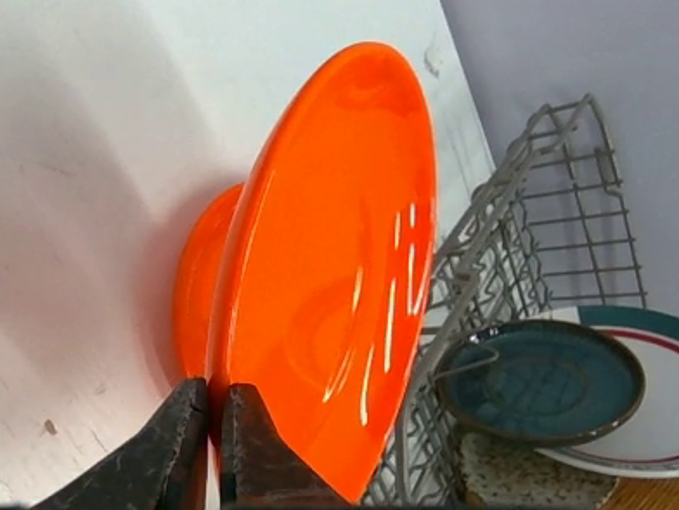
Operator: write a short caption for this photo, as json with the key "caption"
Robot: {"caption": "a gripper holding a glossy orange dish next to a wire rack of dishes"}
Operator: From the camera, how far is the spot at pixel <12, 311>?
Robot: ~10.0 inches
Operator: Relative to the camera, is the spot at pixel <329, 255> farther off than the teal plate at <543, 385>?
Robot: No
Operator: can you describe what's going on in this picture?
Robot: a dark gripper is holding a shiny orange dish by its edge above a pale, slightly marked surface. to the right there's a grey wire rack with some other dishes in it, including a dark teal one and a white one with coloured bands on its rim. a plain pale lilac-grey area fills the top right corner.
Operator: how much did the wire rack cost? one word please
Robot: unknown
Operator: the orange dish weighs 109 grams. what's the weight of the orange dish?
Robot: 109 grams
